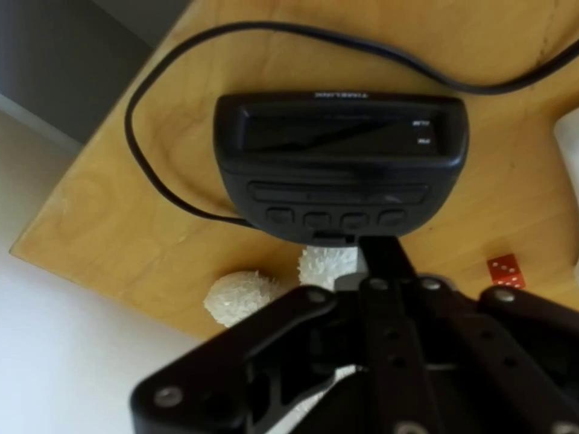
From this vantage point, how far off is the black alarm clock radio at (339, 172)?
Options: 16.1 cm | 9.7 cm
16.1 cm
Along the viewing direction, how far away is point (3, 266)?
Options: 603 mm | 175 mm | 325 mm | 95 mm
325 mm
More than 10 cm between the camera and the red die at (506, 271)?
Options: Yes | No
Yes
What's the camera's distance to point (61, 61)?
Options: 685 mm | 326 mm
326 mm
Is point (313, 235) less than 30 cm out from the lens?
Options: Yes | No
Yes
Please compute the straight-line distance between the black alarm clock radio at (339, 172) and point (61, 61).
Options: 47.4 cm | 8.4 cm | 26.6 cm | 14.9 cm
26.6 cm
